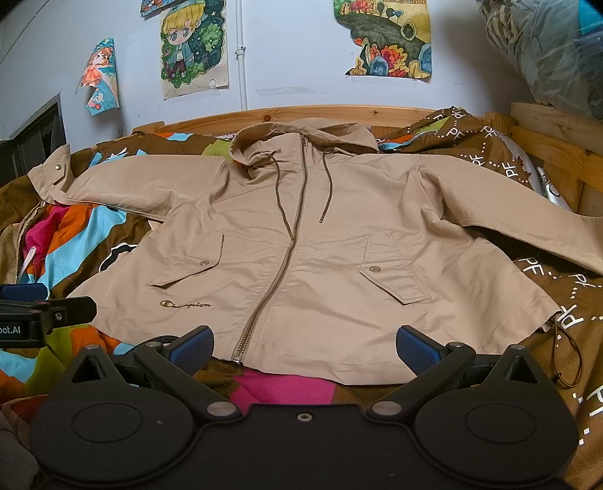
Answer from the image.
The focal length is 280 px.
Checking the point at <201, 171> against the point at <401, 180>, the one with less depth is the point at <401, 180>.
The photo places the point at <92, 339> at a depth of 9.1 in.
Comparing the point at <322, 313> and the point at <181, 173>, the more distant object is the point at <181, 173>.
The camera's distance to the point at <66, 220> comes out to 14.9 in.
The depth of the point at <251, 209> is 20.6 in.
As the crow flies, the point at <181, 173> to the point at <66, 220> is 10.9 in.
